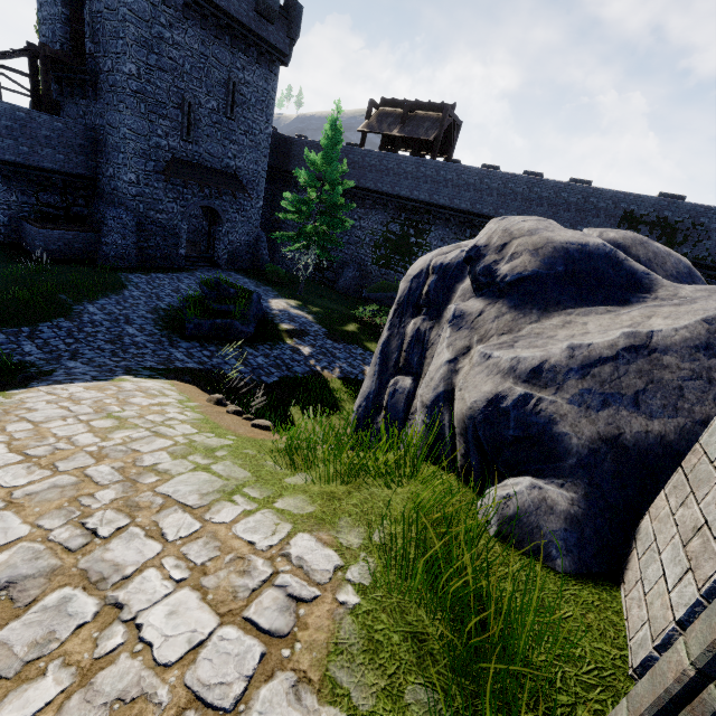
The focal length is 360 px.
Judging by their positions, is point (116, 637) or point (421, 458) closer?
point (116, 637)

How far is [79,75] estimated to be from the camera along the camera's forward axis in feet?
62.5

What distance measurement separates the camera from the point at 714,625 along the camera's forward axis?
105 cm

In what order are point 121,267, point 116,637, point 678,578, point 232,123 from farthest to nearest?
point 232,123 → point 121,267 → point 678,578 → point 116,637

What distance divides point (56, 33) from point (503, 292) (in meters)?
29.7

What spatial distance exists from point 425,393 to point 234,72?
26.6m

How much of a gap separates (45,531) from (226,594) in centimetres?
125

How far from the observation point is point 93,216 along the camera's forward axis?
2097 centimetres

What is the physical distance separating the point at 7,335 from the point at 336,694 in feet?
46.0

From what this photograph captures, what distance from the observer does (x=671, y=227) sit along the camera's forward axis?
18.2 metres

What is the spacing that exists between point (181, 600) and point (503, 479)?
2.27m

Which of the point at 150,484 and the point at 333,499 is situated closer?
the point at 333,499

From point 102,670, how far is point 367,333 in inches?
714

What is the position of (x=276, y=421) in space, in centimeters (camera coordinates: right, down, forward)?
(-207, 161, 914)

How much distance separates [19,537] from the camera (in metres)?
2.09

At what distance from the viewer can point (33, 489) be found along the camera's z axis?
2566 millimetres

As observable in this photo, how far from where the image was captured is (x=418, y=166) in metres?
24.3

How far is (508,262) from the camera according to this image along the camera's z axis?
3994 millimetres

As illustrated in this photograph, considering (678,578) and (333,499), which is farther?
(333,499)

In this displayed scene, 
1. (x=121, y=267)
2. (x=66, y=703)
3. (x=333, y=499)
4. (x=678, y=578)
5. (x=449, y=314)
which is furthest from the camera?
(x=121, y=267)

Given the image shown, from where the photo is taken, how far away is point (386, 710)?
4.76ft

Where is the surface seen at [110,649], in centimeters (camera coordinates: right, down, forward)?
(-108, 127, 156)

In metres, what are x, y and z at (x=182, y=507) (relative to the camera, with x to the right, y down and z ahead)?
(-1.21, 1.03, 2.48)
